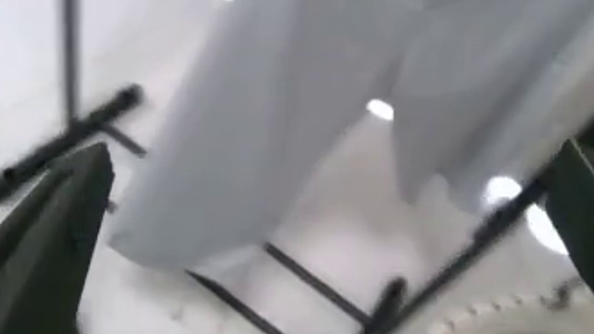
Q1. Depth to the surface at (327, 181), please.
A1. approximately 1.328 m

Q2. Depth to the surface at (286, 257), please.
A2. approximately 1.178 m

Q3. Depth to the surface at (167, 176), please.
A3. approximately 0.697 m

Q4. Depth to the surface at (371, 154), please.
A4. approximately 1.412 m

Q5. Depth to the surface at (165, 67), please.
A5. approximately 1.400 m

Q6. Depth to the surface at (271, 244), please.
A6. approximately 1.183 m

